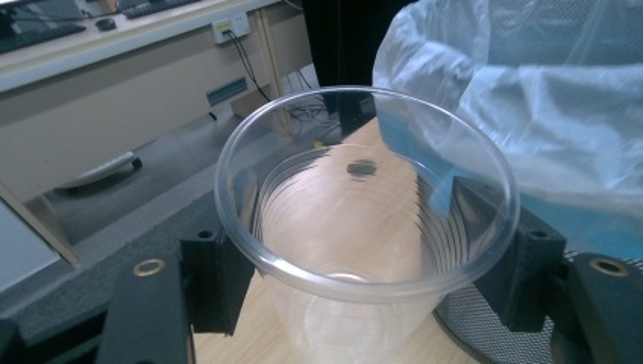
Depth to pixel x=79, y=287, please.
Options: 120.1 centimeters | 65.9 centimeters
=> 120.1 centimeters
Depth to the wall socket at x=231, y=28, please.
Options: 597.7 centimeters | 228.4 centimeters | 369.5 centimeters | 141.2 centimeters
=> 141.2 centimeters
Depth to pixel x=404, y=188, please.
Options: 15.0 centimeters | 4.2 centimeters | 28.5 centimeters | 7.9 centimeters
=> 15.0 centimeters
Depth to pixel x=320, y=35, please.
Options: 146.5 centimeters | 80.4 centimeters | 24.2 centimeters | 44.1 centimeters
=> 146.5 centimeters
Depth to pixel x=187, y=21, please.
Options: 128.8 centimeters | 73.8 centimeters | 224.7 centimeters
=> 128.8 centimeters
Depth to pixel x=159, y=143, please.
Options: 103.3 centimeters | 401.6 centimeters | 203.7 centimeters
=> 203.7 centimeters
